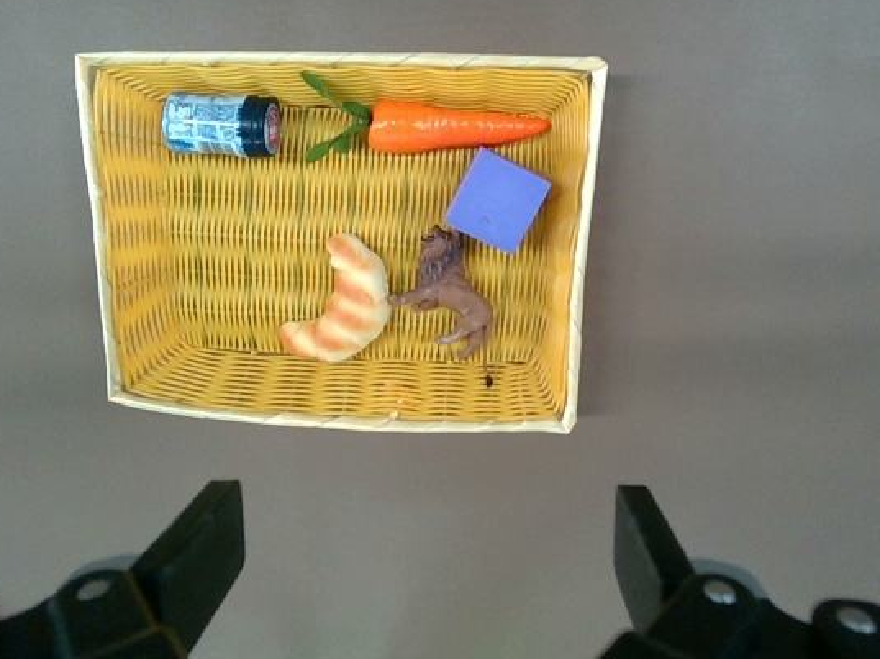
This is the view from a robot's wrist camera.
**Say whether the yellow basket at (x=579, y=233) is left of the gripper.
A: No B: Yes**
A

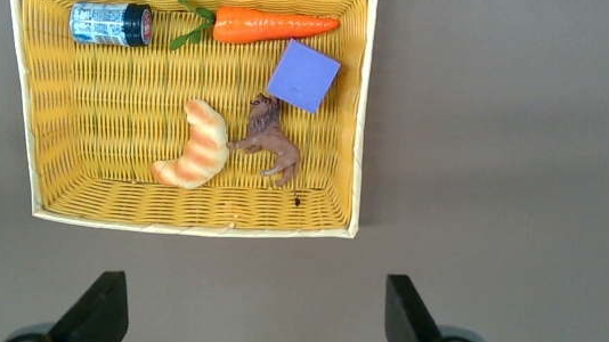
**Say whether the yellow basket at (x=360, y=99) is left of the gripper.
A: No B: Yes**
A

